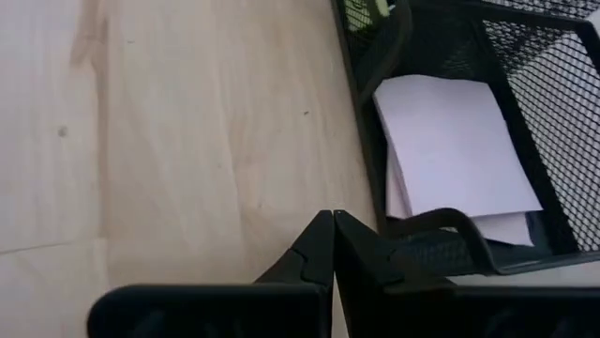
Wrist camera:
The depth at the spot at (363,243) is 76 mm.
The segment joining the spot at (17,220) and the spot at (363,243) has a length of 114 mm.
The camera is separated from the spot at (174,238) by 112 mm.
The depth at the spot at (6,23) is 125 mm.
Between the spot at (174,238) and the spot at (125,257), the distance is 17 mm.
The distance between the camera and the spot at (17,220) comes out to 101 mm.
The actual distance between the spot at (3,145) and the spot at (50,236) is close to 39 mm.
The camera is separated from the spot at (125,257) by 105 mm.
